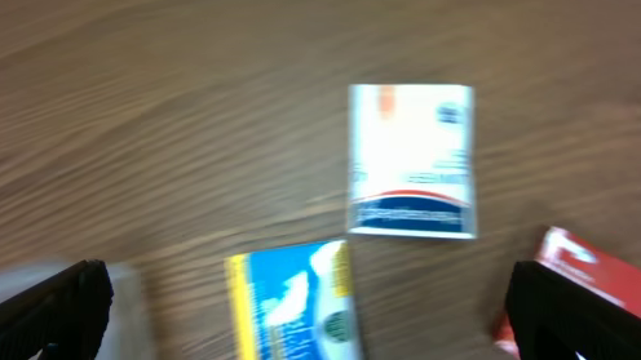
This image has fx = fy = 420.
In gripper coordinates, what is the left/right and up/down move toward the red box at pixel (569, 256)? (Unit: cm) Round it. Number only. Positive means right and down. [17, 11]
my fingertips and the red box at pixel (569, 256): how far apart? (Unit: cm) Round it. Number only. 25
